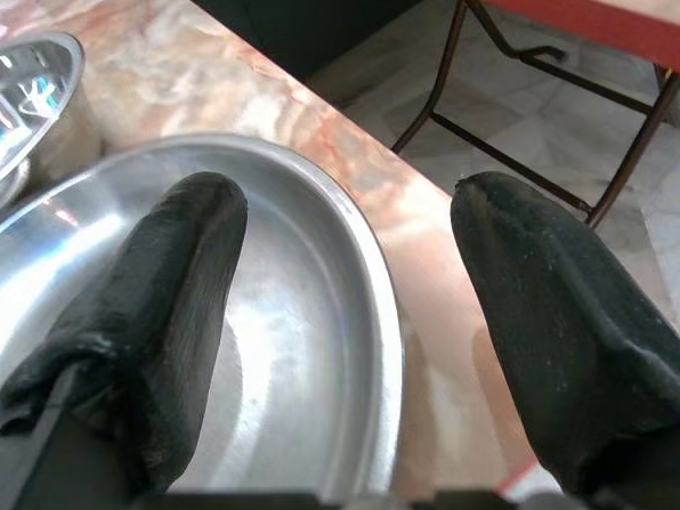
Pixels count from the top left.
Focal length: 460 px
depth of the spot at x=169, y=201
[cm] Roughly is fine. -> 8 cm
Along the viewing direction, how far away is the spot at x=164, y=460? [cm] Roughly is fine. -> 7 cm
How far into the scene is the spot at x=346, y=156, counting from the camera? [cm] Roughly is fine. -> 20 cm
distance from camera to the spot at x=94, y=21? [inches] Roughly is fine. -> 14 in
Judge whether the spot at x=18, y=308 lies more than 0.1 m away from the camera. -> yes
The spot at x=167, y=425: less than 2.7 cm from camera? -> no
